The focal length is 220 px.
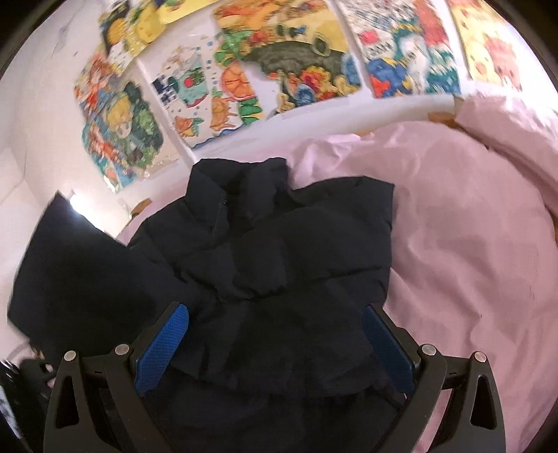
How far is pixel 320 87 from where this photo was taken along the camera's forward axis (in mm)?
399

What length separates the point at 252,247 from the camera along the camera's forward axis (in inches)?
10.09

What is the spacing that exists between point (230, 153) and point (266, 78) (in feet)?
0.817

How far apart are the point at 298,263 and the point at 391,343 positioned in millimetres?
143

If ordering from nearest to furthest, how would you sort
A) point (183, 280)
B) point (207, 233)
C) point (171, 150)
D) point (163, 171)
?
point (183, 280)
point (207, 233)
point (171, 150)
point (163, 171)

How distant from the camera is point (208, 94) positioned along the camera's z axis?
0.445m

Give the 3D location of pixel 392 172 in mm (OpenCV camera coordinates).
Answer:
(171, -102, 269)

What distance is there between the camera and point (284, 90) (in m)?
0.423

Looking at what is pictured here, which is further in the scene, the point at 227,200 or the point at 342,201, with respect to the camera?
the point at 227,200

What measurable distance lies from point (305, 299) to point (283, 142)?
457 mm

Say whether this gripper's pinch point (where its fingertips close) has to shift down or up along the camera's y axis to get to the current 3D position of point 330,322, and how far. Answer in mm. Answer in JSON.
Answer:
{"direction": "down", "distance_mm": 33}

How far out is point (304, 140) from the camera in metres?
0.453

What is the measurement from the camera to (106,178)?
72.4cm

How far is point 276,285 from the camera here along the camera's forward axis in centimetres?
21.7

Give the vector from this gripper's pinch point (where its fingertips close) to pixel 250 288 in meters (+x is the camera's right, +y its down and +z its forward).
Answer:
(-0.030, 0.015, 0.102)

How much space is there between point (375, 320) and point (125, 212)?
1.132 metres

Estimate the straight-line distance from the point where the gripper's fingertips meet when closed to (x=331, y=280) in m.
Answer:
0.078

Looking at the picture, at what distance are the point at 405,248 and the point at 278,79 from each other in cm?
46.2

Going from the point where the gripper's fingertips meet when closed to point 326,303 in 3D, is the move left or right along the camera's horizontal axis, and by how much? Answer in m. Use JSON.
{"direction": "right", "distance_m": 0.044}

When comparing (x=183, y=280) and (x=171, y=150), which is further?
(x=171, y=150)

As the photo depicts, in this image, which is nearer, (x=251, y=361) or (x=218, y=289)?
(x=251, y=361)

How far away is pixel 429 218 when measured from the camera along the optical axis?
0.650 ft

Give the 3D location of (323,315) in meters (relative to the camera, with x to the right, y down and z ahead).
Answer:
(0.041, 0.064, 0.174)

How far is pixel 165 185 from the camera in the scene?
706mm

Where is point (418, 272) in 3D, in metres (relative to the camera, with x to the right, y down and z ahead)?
(0.149, 0.032, 0.186)

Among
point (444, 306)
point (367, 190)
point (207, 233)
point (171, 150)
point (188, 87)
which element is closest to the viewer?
point (444, 306)

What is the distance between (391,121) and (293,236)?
0.435 meters
